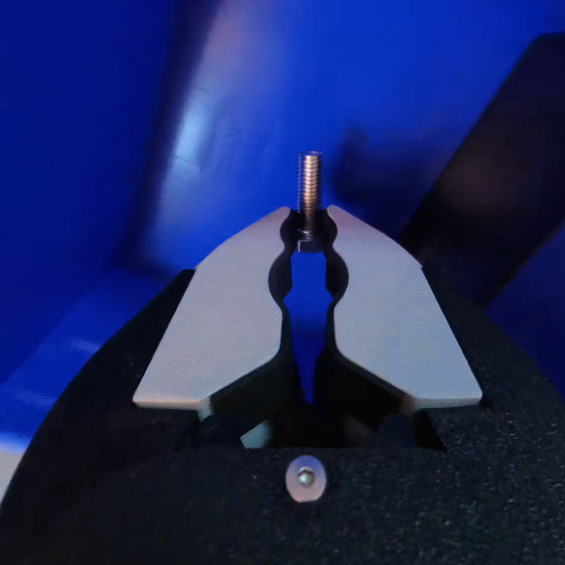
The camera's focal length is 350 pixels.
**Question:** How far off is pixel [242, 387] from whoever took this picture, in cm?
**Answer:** Its depth is about 7.1 centimeters.

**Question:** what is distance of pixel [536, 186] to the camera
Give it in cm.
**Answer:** Roughly 9.7 centimeters.

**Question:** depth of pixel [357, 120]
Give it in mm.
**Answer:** Around 145 millimeters.

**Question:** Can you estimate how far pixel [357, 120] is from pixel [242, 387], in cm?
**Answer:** Around 12.5 centimeters, point to point.

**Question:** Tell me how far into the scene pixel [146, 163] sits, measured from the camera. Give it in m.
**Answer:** I'd estimate 0.166 meters.

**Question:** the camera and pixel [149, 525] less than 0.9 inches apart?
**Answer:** no

